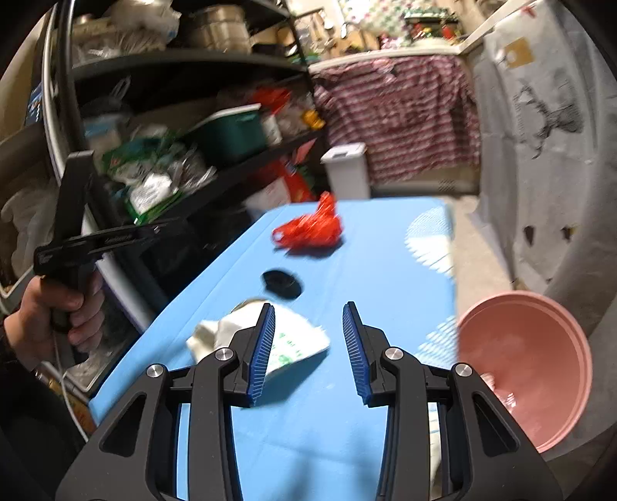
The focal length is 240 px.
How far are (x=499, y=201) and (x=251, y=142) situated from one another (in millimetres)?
915

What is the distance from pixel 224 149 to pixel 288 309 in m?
0.517

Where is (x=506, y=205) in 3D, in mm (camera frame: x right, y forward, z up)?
(681, 593, 162)

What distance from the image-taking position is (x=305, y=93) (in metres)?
1.046

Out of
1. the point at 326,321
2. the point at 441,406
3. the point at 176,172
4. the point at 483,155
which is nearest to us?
the point at 441,406

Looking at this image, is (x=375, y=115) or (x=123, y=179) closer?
(x=123, y=179)

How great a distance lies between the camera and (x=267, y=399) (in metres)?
0.217

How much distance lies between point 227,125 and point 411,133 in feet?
2.910

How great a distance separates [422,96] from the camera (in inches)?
33.96

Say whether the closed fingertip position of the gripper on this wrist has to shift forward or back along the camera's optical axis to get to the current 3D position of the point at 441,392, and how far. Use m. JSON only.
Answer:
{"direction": "back", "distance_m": 0.067}

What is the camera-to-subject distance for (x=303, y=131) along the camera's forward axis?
1.104 meters

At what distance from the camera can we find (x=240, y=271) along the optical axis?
0.438 m

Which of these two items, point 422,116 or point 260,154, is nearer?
point 260,154

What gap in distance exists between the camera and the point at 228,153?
2.024 feet

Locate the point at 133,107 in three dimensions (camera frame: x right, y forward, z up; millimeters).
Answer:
(-588, 516, 490)

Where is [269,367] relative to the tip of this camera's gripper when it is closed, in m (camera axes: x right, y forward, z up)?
(-0.036, 0.065, -0.066)

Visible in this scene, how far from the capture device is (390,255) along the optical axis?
36.8 centimetres

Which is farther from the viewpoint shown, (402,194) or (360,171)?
(402,194)

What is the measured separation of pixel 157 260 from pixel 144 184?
242mm

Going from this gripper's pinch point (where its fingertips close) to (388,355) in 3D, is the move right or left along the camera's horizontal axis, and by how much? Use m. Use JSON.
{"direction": "right", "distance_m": 0.027}

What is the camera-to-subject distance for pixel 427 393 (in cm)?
6.3

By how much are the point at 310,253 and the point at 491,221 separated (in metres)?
0.844

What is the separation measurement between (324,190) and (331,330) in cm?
108.6

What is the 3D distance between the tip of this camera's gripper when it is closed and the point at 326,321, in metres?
0.173

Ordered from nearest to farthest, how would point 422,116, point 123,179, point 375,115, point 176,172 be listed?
1. point 123,179
2. point 176,172
3. point 422,116
4. point 375,115

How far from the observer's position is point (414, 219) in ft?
1.441

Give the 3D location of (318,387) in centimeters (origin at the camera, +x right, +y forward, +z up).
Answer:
(1.1, 21.7, -14.0)
